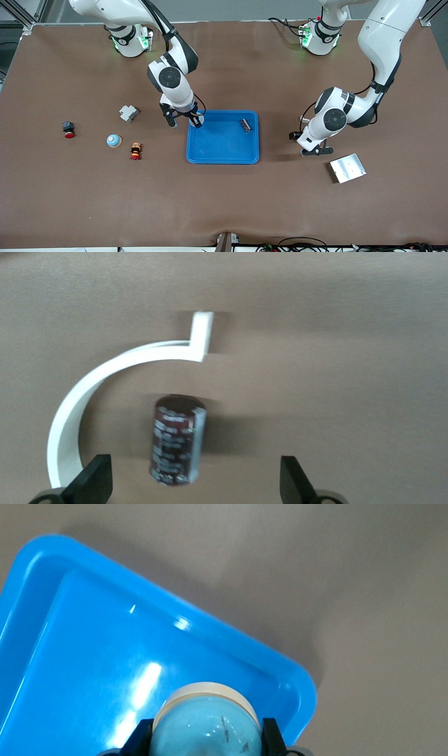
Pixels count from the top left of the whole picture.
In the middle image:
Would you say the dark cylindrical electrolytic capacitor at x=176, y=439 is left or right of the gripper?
left
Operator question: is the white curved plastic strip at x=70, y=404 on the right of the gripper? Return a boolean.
false
